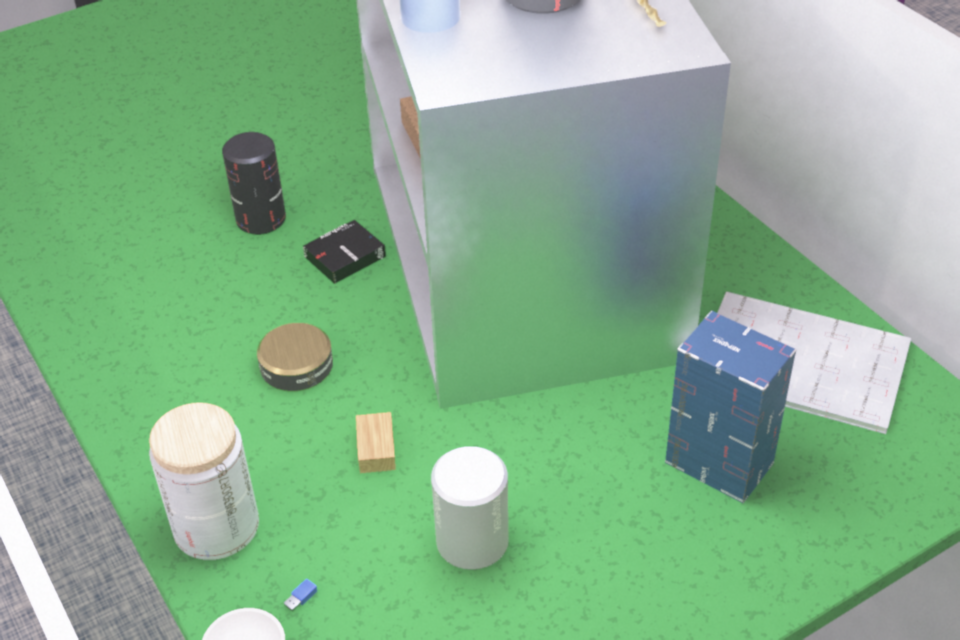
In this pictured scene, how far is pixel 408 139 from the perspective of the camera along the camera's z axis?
1501 millimetres

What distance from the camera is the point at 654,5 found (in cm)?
132.8

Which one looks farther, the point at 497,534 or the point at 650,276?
the point at 650,276

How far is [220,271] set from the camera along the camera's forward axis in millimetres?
1665

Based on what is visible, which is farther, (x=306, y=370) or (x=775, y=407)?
(x=306, y=370)

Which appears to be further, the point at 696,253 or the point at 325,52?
the point at 325,52

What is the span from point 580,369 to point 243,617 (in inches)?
18.37

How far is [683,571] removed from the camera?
1.321 m

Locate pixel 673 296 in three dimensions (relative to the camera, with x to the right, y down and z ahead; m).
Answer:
(0.212, -0.026, 1.448)

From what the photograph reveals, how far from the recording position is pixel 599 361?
4.899ft

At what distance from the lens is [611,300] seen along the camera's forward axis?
1.431 meters

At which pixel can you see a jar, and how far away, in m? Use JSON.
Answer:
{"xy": [204, 480], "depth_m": 1.255}

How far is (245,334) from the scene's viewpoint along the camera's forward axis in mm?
1582

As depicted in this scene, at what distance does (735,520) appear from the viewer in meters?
1.365

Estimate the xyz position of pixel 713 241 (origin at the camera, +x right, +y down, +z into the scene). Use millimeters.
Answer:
(298, -100, 1683)

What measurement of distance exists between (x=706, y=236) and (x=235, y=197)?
0.621 m

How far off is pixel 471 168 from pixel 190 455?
0.382 metres

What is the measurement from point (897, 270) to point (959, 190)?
6.50 inches
